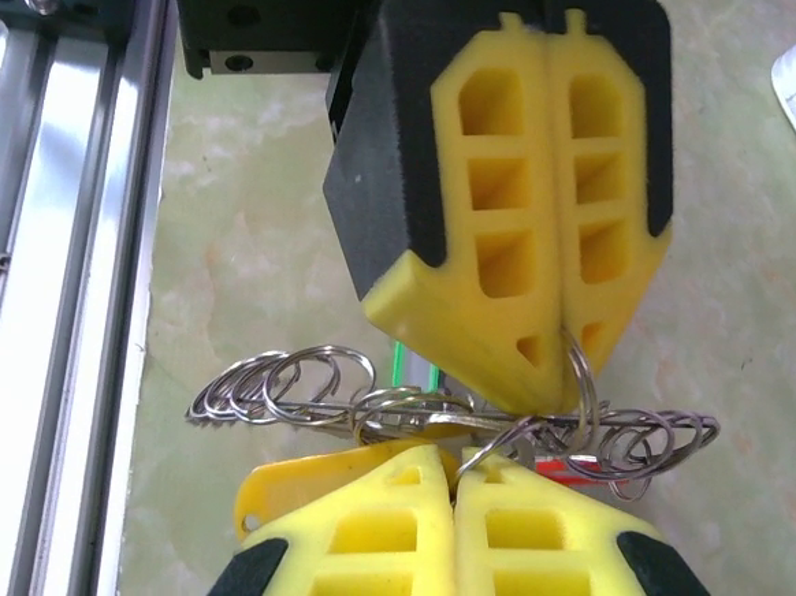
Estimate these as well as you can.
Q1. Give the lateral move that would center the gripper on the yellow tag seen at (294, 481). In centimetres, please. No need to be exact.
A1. Left 3 centimetres

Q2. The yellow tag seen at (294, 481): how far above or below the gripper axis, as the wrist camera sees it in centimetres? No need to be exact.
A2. Down 1 centimetre

